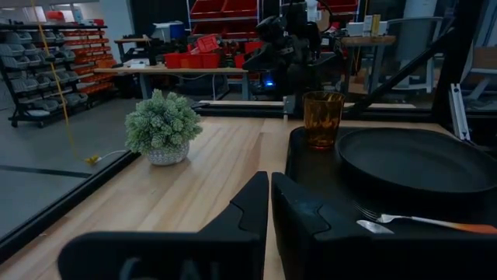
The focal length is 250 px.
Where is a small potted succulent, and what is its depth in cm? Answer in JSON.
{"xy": [163, 127], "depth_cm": 44.8}
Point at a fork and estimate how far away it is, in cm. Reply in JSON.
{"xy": [380, 218], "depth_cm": 34.5}
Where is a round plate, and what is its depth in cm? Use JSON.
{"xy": [415, 159], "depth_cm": 49.0}
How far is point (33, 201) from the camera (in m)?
1.886
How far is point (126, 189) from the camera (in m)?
0.440
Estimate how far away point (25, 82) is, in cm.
330.9
